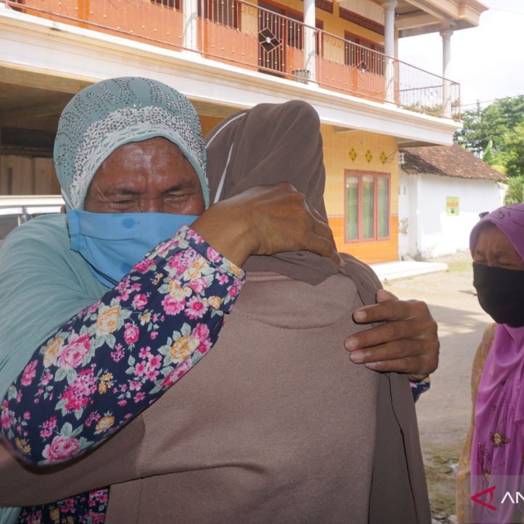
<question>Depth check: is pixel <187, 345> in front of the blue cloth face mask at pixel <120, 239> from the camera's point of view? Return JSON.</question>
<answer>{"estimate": true}</answer>
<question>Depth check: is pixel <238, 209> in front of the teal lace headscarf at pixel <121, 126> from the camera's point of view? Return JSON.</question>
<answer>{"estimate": true}</answer>
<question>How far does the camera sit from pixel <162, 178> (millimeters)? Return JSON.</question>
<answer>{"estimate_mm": 852}</answer>
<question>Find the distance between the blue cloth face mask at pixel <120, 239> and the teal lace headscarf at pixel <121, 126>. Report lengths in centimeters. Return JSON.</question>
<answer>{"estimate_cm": 12.3}</answer>
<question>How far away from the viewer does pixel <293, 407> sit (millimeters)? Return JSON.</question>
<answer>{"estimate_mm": 768}</answer>
